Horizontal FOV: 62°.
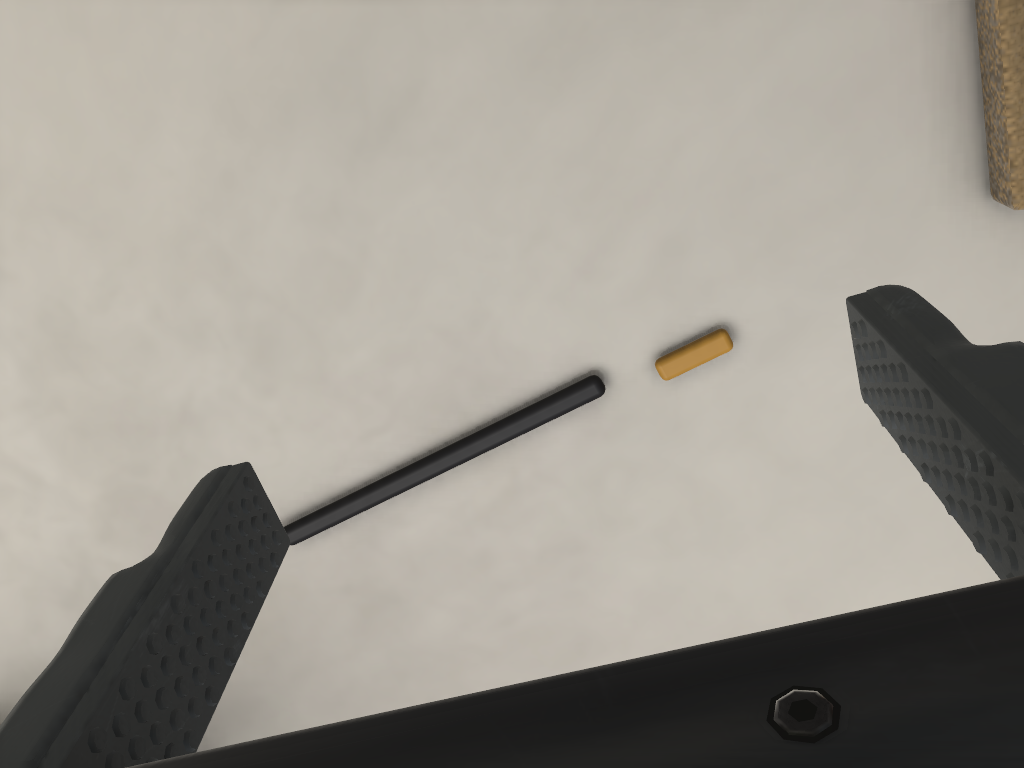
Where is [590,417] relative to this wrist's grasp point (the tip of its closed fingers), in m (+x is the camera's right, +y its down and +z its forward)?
(0.031, 0.007, 0.241)

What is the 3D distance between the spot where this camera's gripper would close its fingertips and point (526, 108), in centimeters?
21.8

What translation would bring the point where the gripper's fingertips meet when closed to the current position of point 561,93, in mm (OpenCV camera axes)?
(13, -123, 180)

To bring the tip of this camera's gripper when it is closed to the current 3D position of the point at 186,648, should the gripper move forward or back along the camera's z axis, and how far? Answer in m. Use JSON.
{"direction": "back", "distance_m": 0.030}

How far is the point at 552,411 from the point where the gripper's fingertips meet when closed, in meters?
0.23

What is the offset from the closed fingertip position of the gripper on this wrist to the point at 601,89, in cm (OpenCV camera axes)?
(2.9, -12.4, 17.9)

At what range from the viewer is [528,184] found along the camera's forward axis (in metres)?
0.35

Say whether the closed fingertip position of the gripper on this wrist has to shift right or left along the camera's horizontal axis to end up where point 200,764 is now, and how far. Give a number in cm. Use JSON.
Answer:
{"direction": "left", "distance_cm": 3.2}

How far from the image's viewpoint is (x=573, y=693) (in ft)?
0.21

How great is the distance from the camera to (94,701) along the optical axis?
107mm

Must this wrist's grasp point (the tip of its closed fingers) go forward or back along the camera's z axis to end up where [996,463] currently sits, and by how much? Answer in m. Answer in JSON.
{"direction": "back", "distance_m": 0.061}

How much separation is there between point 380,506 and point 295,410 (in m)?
0.06

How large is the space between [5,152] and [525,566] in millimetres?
300

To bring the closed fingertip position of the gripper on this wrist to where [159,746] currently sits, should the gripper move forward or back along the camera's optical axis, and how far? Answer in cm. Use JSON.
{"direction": "back", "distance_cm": 4.1}

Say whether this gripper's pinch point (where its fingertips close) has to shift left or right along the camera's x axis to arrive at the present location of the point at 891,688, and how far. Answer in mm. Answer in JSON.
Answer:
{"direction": "right", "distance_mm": 19}

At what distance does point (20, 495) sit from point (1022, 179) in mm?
473

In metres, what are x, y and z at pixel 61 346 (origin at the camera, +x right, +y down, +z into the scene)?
(-0.208, -0.017, 0.391)

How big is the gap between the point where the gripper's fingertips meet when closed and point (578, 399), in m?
0.23

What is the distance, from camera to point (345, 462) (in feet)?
1.35

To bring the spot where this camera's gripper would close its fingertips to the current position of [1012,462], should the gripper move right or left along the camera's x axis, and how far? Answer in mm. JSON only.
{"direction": "right", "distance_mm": 49}
